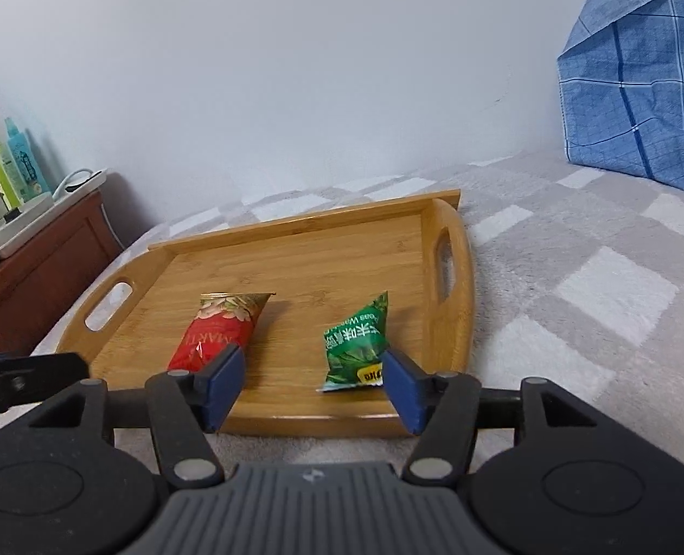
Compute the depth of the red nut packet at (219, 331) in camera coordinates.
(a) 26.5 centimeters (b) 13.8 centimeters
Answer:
(a) 26.5 centimeters
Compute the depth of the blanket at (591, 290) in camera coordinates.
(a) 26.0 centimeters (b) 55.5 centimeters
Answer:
(a) 26.0 centimeters
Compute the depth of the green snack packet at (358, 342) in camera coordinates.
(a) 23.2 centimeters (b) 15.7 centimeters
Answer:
(a) 23.2 centimeters
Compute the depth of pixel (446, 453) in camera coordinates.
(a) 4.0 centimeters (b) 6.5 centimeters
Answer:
(b) 6.5 centimeters
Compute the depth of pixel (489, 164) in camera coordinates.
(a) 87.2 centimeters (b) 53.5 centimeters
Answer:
(b) 53.5 centimeters
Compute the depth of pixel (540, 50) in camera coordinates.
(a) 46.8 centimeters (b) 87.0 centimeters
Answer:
(a) 46.8 centimeters
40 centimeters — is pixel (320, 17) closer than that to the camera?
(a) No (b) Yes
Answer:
(a) No
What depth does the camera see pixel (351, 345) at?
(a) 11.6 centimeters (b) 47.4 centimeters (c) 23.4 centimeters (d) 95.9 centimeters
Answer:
(c) 23.4 centimeters
